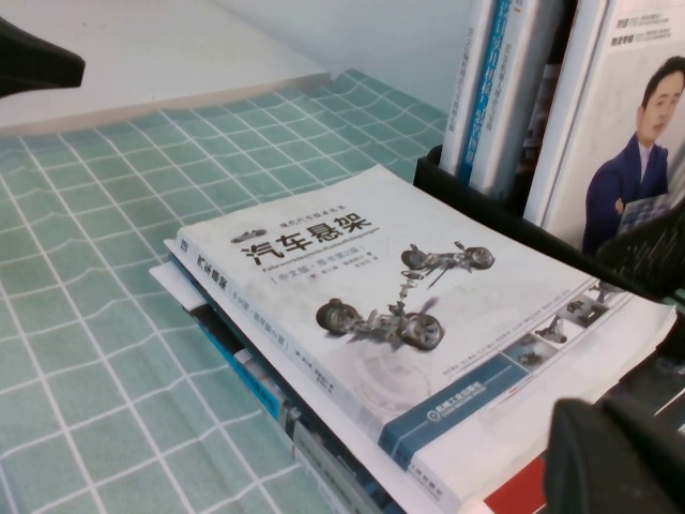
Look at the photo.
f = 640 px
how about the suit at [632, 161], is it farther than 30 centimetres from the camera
yes
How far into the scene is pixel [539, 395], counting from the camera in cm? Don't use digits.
thirty-five centimetres
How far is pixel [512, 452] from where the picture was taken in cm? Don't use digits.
thirty-two centimetres
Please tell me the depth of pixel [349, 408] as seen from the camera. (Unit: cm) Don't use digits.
thirty-four centimetres
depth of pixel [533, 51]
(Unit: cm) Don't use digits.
forty-seven centimetres
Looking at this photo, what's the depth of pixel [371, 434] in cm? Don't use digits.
thirty-three centimetres
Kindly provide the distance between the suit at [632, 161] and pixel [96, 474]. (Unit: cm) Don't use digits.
forty-four centimetres
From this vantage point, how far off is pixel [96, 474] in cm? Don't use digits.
thirty-eight centimetres
